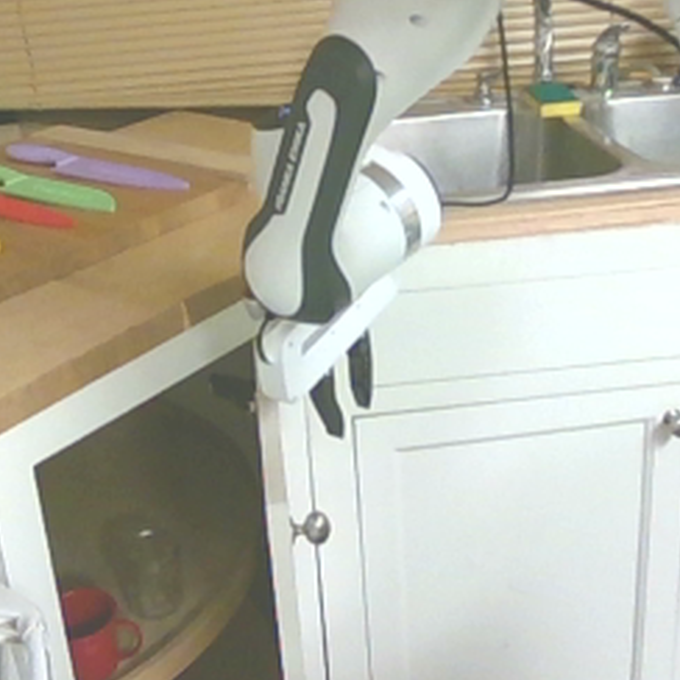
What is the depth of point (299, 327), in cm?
100.4
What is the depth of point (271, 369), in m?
1.001
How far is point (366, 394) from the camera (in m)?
1.141
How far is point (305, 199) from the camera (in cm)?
81.5
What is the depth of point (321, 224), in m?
0.814
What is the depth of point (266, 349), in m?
0.994
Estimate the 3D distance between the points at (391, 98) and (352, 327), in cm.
36.7
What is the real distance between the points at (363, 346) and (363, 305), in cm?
5.2
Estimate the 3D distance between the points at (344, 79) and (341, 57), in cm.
1.5
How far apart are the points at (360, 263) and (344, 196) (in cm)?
8.5
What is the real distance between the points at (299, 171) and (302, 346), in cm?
25.8
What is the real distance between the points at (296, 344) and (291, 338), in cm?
1.6
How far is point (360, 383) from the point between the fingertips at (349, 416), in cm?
3.6
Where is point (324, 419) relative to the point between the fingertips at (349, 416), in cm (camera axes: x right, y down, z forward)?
-2.6, -0.2, -3.1
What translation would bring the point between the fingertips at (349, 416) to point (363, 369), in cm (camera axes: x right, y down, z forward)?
1.4, -5.1, -1.6
